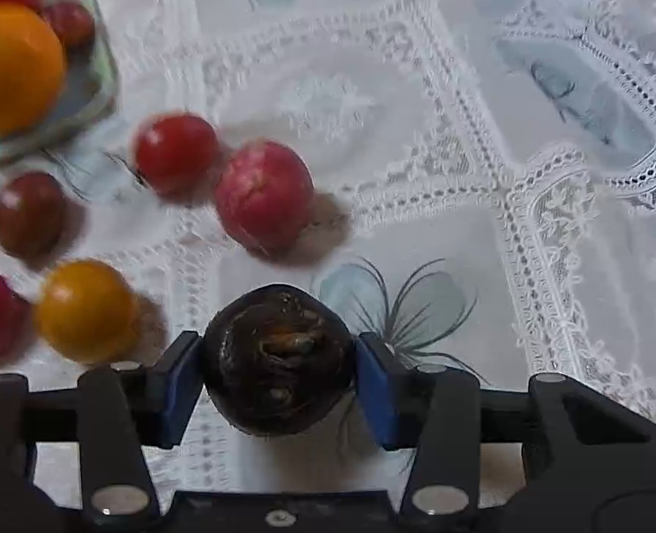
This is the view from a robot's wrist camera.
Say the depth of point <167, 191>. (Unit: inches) ~9 inches
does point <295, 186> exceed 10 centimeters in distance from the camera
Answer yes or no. Yes
